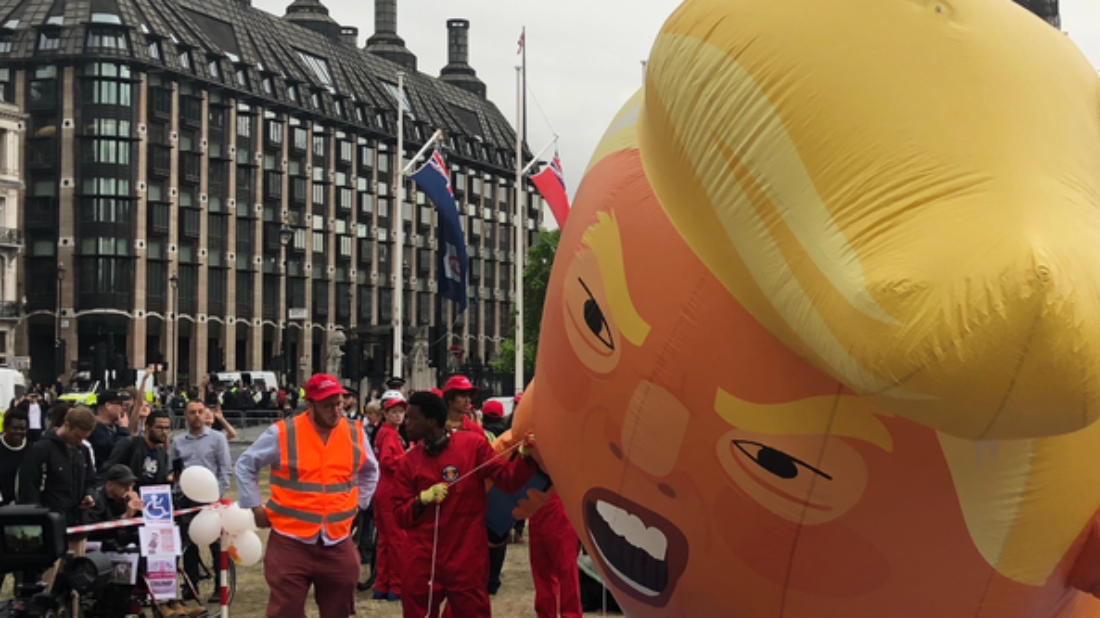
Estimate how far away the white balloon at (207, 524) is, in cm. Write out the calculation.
Edges: (206, 507), (206, 545)
Actual size ≈ 30.0 cm
Apparent size = 545 - 507 = 38 px
Focal length ≈ 1320 px
Distance = focal length * actual size / apparent size = 1320 * 30.0 / 38 = 1042.1 cm
